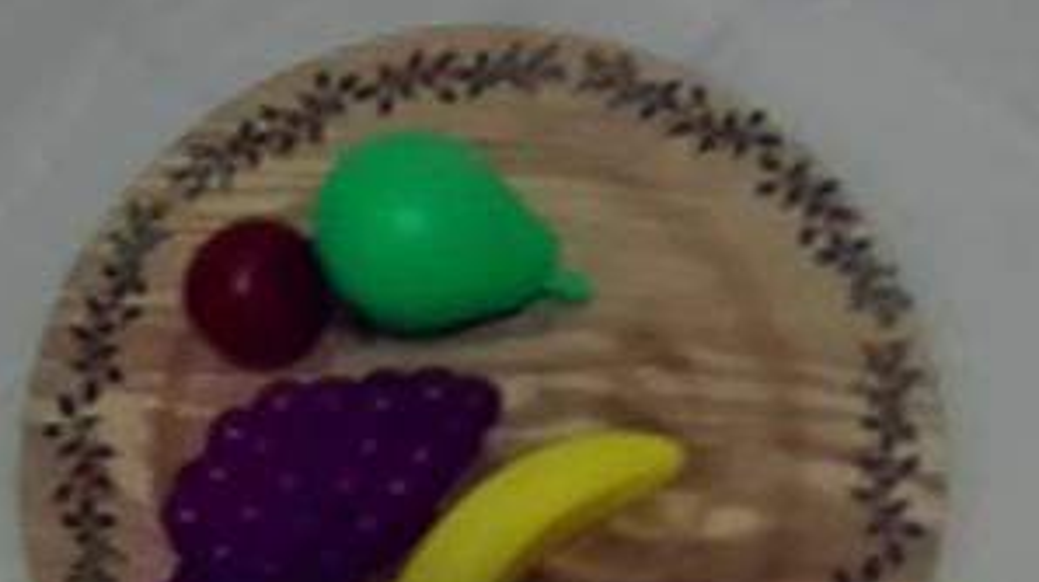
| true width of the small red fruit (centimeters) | 5 |
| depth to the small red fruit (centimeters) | 42 |
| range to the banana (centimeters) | 41 |
